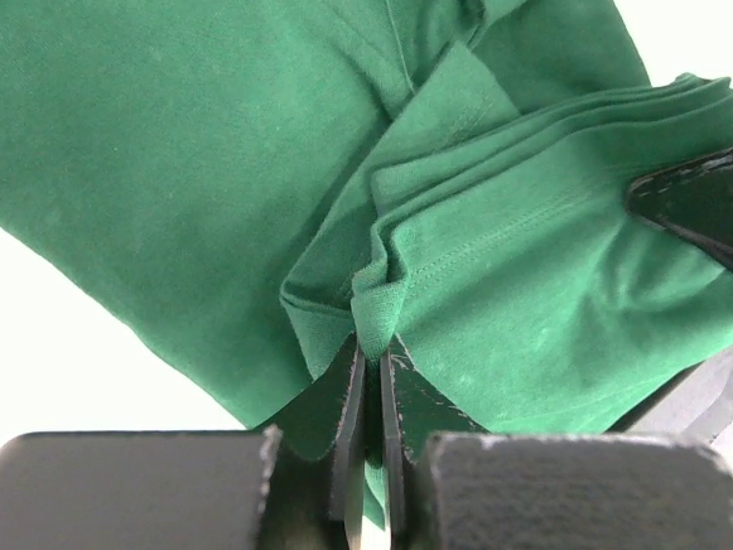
Tell me the distance from the viewpoint to the point at (598, 174). Tell me briefly.
=> About 176 mm from the camera.
How far away does the point at (340, 415) sit from the point where this was shot? Tell me briefly.
=> About 85 mm.
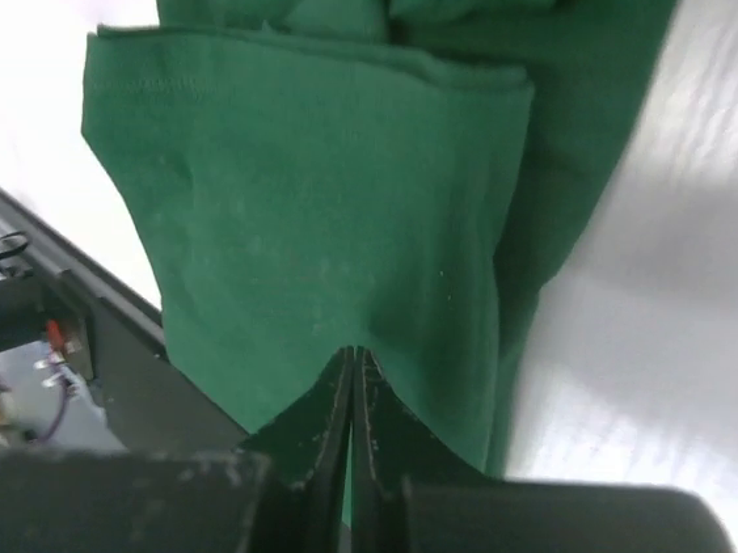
Tell me the distance from the viewpoint to the point at (176, 91). Tell me briefly.
=> About 213 mm from the camera.
How far away does the point at (506, 142) sit from the point where this was shot? Tell me briefly.
=> About 136 mm.
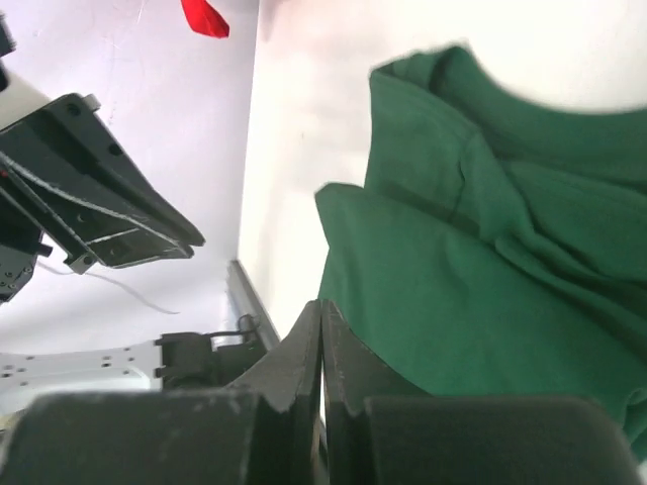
Tell me the distance from the viewpoint to the point at (614, 176). Tell me briefly.
=> About 157 mm from the camera.
How far away does the point at (260, 288) sit from the point where this was shot? Tell me briefly.
=> About 586 mm.
